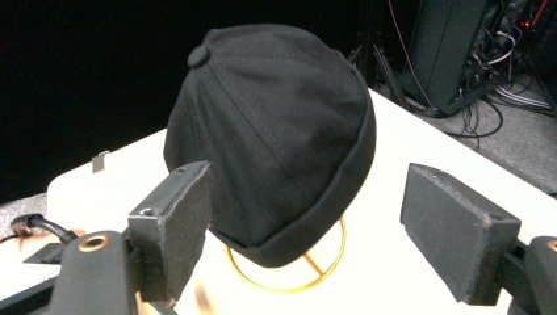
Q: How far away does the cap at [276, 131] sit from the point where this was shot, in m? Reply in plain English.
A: The distance from the camera to the cap at [276, 131] is 0.169 metres.
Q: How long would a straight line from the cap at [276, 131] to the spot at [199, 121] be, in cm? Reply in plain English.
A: The distance separating the cap at [276, 131] and the spot at [199, 121] is roughly 5.3 centimetres.
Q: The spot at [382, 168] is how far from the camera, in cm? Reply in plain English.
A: The distance between the lens and the spot at [382, 168] is 42.6 centimetres.
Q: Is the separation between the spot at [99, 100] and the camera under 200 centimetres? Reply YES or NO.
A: YES
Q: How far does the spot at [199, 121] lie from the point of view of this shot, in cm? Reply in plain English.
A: The distance from the camera to the spot at [199, 121] is 18.4 centimetres.
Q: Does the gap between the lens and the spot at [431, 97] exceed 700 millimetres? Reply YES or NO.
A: YES
